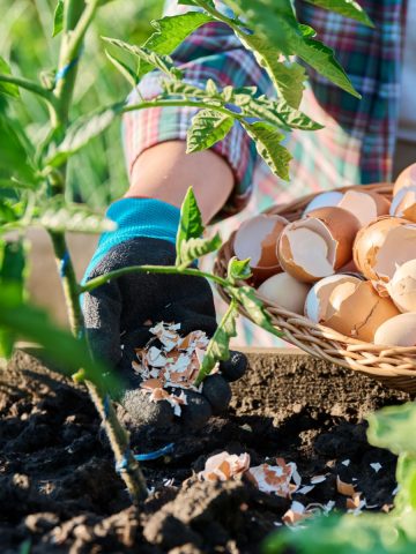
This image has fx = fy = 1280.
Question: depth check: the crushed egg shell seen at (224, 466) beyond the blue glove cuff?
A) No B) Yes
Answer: A

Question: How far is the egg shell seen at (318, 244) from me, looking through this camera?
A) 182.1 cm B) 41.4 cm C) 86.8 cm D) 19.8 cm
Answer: C

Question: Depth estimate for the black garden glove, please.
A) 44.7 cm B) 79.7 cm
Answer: B

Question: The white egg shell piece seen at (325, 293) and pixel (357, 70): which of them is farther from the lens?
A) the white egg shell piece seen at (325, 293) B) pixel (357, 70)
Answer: B

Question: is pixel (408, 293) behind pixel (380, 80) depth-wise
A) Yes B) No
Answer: B

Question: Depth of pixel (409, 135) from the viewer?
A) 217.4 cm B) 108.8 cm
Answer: B

